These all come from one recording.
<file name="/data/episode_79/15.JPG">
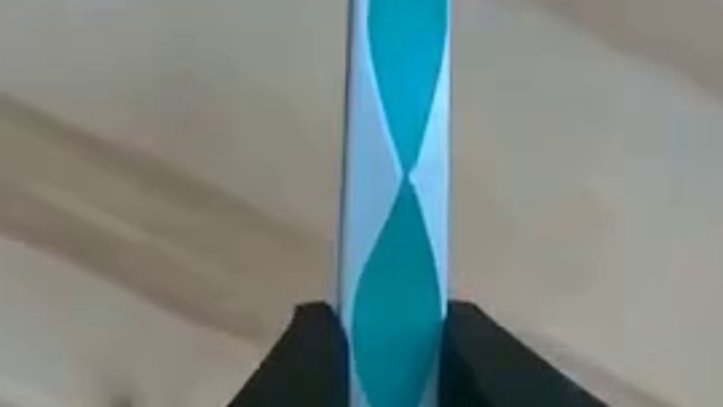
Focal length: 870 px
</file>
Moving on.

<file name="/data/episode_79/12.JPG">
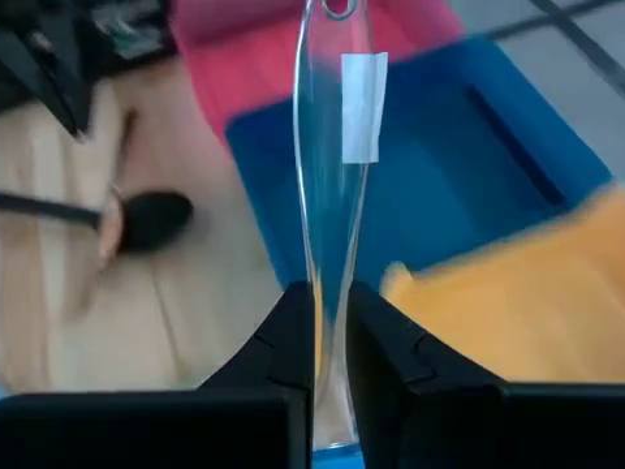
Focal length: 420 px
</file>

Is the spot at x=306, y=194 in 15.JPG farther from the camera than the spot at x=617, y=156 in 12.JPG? No.
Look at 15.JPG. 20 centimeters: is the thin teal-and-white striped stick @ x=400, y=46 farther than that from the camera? No.
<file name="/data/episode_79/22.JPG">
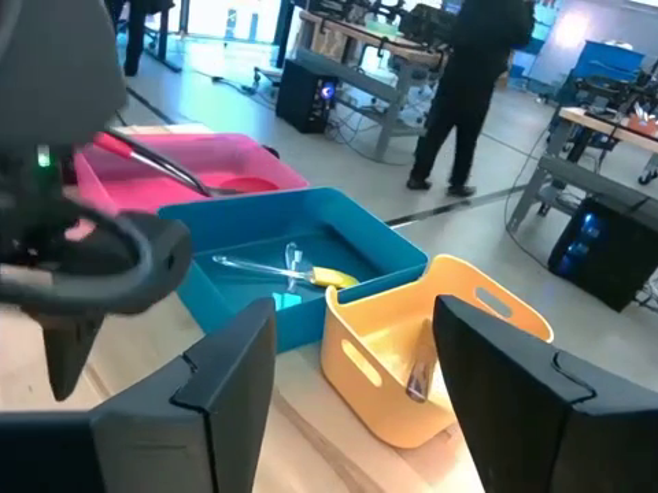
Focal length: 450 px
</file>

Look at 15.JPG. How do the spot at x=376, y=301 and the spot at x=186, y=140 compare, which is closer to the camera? The spot at x=376, y=301.
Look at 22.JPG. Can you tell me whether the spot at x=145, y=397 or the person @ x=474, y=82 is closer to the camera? The spot at x=145, y=397.
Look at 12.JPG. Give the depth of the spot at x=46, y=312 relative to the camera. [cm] ~35.7 centimeters.
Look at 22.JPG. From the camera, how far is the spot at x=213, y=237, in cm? ~51.4 centimeters.
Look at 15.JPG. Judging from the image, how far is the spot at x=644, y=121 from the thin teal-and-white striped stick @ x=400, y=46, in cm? ~8.6 centimeters.
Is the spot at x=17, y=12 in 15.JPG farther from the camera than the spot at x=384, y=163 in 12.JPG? No.
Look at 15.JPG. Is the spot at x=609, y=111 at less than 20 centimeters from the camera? Yes.
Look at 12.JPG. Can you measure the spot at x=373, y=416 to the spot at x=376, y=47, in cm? ~46.7 centimeters.
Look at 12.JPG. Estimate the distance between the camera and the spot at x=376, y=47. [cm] ~47.1 centimeters.
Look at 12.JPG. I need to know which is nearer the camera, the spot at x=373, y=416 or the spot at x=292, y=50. The spot at x=373, y=416.
